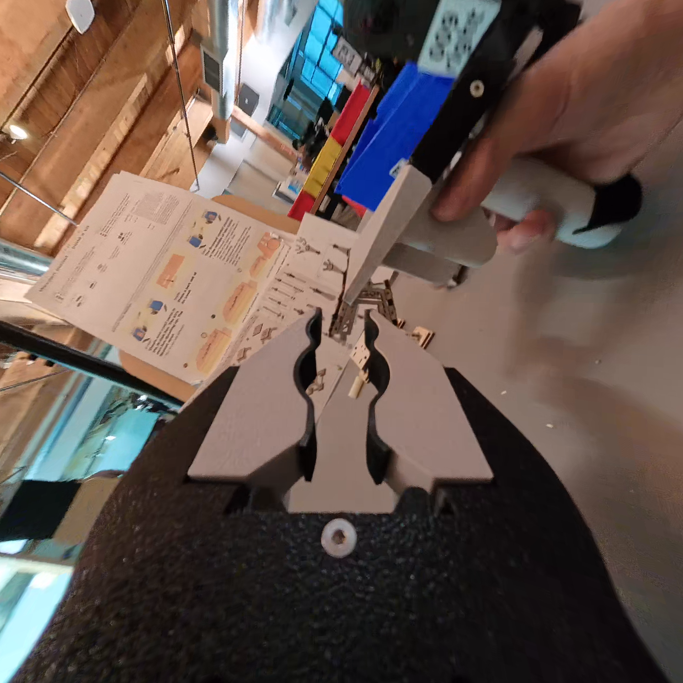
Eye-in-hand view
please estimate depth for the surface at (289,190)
Depth: 2140 millimeters.
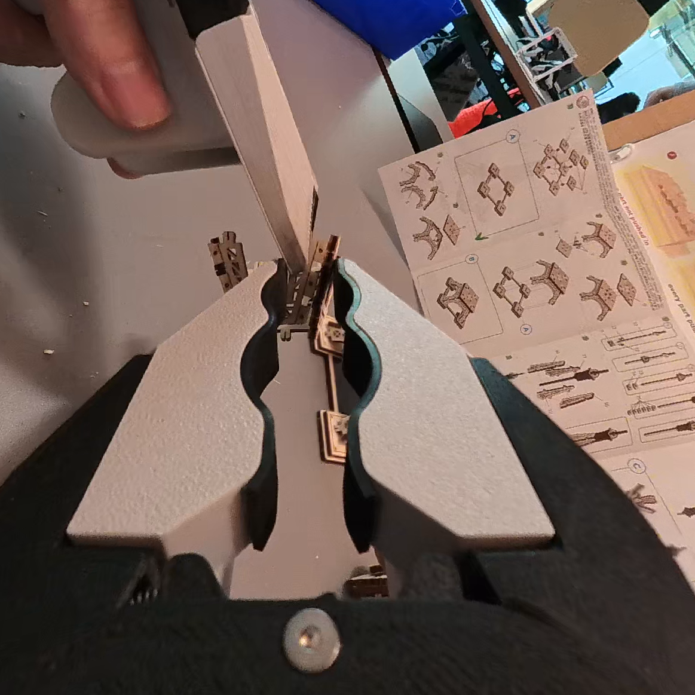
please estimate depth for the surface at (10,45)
Depth: 125 millimeters.
